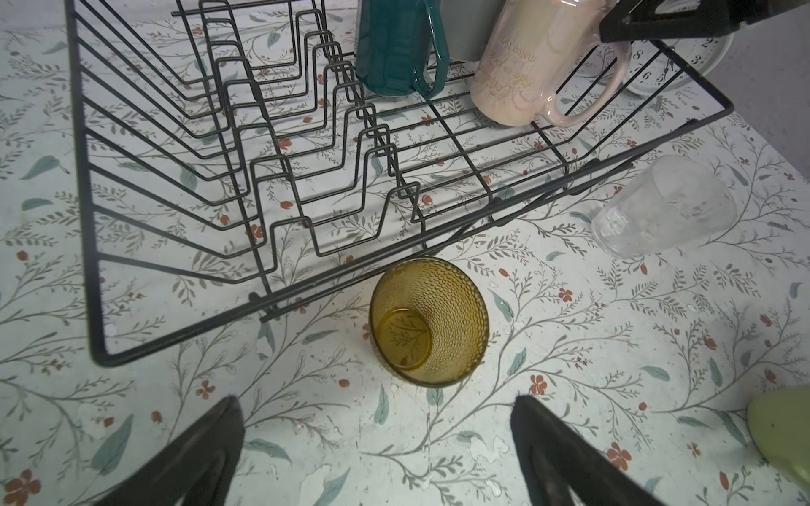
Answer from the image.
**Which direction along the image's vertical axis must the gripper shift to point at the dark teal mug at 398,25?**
up

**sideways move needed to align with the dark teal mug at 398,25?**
0.012 meters right

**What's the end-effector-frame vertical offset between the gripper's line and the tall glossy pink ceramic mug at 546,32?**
0.133 meters up

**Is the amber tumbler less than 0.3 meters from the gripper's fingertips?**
yes

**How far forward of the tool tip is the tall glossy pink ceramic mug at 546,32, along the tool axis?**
0.225 meters

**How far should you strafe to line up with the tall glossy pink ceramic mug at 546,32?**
0.135 meters right

